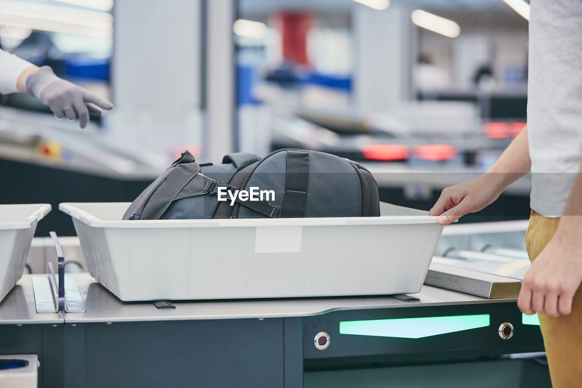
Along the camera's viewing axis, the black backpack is 1.84 m out.
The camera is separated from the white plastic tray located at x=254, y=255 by 1.78 m.
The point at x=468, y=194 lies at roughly 1.88 m from the camera.
